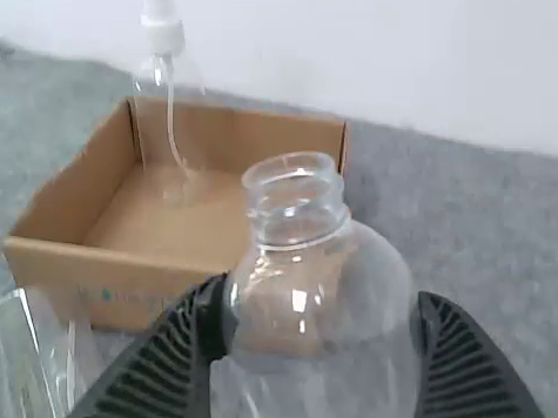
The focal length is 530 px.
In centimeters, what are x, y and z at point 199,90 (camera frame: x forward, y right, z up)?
(37.8, -5.6, 8.3)

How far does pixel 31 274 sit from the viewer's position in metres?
0.294

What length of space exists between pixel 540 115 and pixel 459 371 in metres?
0.453

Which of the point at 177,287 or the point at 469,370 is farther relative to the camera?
the point at 177,287

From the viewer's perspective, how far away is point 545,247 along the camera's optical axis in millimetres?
392

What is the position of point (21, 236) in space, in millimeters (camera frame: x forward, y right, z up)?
(306, -140, -15)

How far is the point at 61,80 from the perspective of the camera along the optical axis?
1.792 ft

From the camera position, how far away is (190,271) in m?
0.271

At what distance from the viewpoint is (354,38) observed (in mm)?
484

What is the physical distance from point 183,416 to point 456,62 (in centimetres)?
45.3

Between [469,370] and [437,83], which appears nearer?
[469,370]

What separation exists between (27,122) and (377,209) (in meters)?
0.312

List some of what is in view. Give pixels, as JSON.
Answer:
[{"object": "bottle", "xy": [298, 283]}]

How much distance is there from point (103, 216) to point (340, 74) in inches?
10.16

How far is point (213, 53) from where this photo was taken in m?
0.538

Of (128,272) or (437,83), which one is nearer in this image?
(128,272)

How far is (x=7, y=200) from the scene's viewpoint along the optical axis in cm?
39.5

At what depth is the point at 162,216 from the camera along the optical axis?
39.6cm
